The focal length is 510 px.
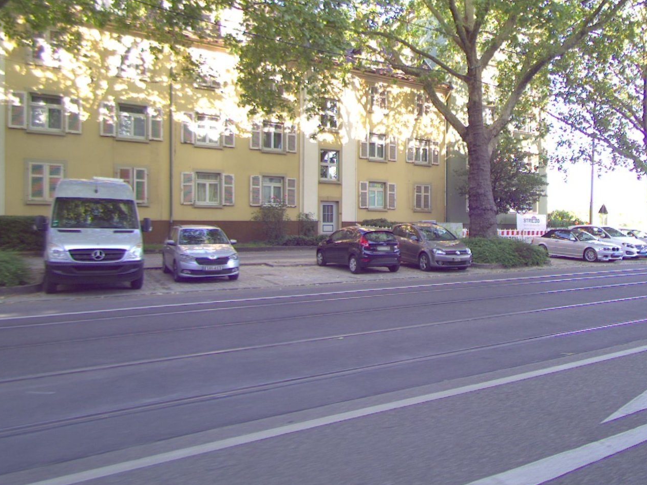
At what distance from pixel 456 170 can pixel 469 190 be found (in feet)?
39.6

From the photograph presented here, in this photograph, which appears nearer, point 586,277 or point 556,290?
point 556,290

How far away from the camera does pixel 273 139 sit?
28800 millimetres

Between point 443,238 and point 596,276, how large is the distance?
5.37m

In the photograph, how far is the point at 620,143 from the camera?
2466cm

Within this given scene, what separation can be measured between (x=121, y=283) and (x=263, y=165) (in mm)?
15505

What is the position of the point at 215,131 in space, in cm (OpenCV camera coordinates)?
(-551, -557, 2714)

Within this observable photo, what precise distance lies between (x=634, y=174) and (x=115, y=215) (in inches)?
926

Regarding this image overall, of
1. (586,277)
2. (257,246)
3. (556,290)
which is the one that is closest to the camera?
(556,290)

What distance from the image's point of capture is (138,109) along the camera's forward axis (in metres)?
25.8

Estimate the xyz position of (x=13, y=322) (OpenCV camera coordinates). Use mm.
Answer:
(-4533, 1115, 8243)

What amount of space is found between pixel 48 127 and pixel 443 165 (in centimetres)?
2220

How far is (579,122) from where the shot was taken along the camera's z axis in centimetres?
2934

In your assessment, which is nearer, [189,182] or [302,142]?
[189,182]

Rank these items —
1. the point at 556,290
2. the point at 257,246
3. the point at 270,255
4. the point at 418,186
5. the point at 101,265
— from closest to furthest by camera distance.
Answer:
1. the point at 556,290
2. the point at 101,265
3. the point at 270,255
4. the point at 257,246
5. the point at 418,186

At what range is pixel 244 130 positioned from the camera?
90.4 feet

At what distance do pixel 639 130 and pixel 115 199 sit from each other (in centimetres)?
2783

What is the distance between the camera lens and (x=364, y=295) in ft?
33.4

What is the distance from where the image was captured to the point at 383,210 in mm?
31493

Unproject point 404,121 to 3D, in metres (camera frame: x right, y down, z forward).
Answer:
(5.23, -7.51, 31.93)

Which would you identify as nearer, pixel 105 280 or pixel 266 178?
pixel 105 280

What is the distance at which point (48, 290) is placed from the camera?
1209 centimetres

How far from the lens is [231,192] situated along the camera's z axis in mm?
27380
